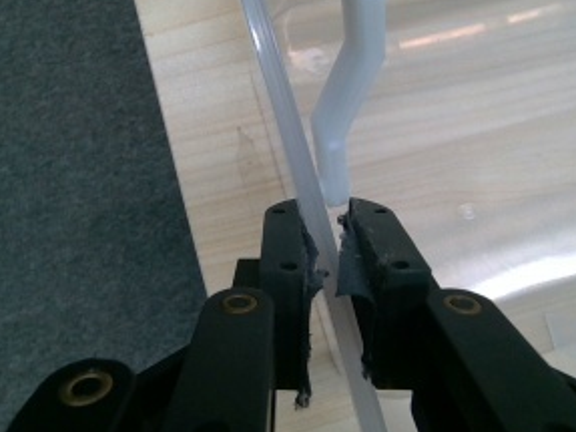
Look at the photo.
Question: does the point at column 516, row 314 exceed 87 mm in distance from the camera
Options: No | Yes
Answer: Yes

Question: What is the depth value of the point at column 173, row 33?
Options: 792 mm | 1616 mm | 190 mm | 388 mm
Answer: 190 mm

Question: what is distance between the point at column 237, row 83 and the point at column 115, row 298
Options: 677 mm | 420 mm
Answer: 677 mm

